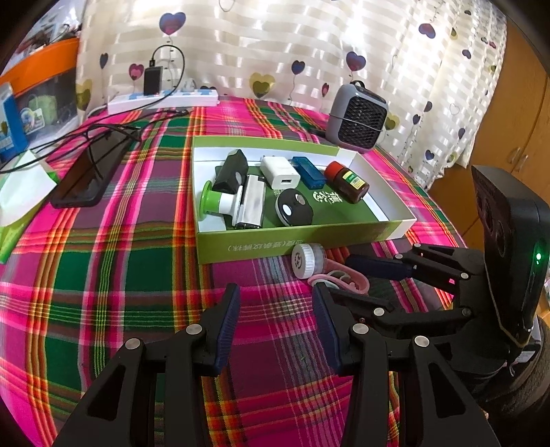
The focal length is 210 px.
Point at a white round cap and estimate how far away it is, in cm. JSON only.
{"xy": [308, 258], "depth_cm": 15.3}
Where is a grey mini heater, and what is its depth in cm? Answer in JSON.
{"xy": [358, 112], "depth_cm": 32.0}
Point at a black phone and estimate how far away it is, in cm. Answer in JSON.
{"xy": [98, 160], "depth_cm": 18.3}
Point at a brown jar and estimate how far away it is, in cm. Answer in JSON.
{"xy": [344, 180], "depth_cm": 24.0}
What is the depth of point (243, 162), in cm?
21.1
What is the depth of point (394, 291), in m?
0.180
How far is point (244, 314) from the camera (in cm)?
13.5
